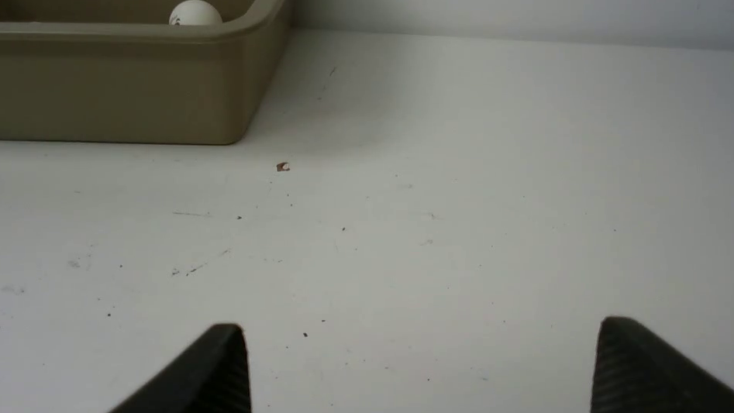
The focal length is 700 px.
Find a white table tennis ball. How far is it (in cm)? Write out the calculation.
Pixel: (195, 12)
Endpoints: (172, 12), (218, 12)
Apparent size = 218 - 172 = 46 px
Real size: about 3.4 cm
Distance from the camera = focal length * real size / apparent size = 700 * 3.4 / 46 = 51.7 cm
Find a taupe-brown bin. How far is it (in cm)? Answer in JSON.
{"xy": [40, 56], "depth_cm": 39.8}
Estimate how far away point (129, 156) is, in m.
0.444
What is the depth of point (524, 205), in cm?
39.3
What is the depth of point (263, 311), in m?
0.331
